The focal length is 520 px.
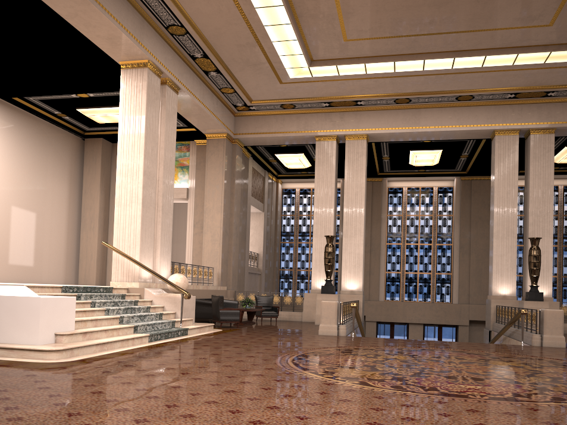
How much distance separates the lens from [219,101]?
57.4 feet

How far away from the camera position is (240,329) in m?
12.9

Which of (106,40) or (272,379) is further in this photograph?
(106,40)

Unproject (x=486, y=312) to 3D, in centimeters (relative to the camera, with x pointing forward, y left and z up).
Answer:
(1679, -660, -325)

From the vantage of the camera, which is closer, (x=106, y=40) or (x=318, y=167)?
(x=106, y=40)

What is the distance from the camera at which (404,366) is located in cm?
730

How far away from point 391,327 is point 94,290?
15848 mm

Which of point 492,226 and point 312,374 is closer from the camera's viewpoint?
point 312,374

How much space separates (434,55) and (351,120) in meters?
4.09

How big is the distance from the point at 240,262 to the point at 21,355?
518 inches

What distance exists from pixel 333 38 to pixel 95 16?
5.82m

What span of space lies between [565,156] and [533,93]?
4.69 metres

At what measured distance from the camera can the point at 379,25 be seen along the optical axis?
1317 centimetres

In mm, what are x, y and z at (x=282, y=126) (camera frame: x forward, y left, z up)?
(18567, 42, 2928)

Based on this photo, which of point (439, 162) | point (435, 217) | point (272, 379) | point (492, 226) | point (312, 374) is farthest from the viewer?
point (435, 217)

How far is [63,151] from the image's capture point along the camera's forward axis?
1864cm

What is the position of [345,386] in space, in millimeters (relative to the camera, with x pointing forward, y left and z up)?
(5532, -681, -1883)

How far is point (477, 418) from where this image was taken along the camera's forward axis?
4225 millimetres

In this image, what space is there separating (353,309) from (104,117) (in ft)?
33.7

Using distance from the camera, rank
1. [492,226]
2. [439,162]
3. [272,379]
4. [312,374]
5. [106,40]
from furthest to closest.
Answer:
1. [439,162]
2. [492,226]
3. [106,40]
4. [312,374]
5. [272,379]

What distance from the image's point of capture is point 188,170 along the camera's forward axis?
19.3 m

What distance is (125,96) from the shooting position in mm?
12868

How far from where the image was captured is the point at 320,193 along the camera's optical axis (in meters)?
18.1
